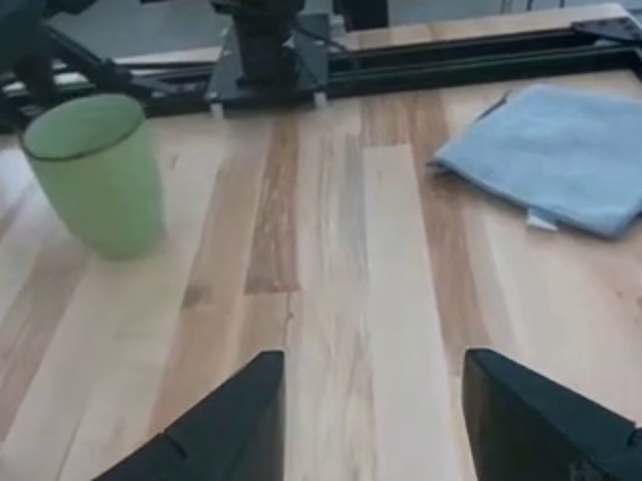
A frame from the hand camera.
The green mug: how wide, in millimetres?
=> 81 millimeters
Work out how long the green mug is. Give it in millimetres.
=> 127 millimeters
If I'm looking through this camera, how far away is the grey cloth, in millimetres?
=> 504 millimeters
